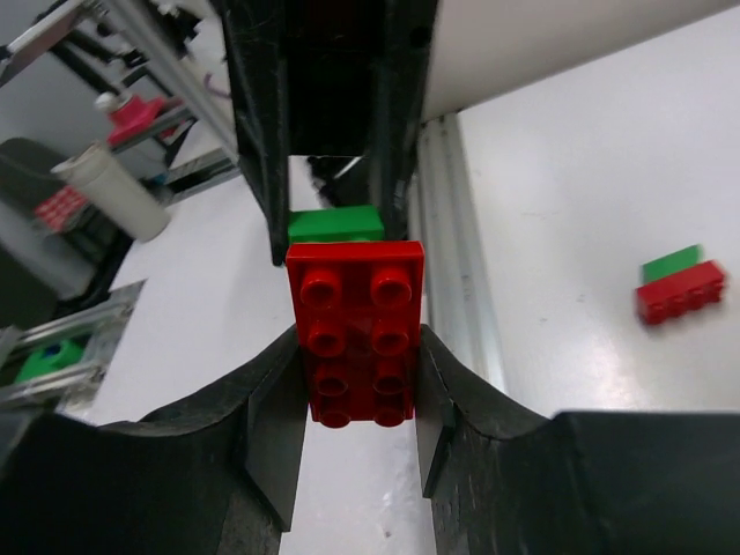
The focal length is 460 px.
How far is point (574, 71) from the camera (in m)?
0.645
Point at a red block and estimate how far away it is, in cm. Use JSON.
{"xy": [355, 291], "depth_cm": 10.9}
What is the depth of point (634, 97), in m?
0.558
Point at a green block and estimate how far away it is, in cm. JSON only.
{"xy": [350, 222], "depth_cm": 15.9}
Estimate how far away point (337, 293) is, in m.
0.104
